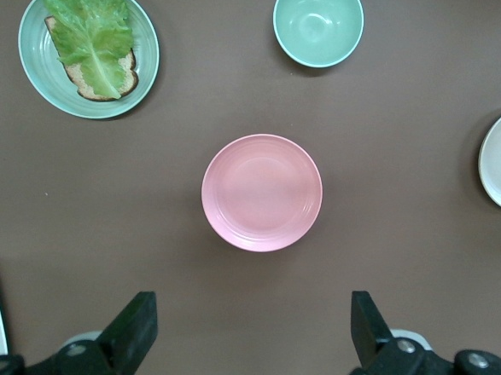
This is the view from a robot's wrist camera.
(1) From the tips of the fingers, how far is it to the pink plate at column 262, row 187? Roughly is fine.
Solution: around 0.40 m
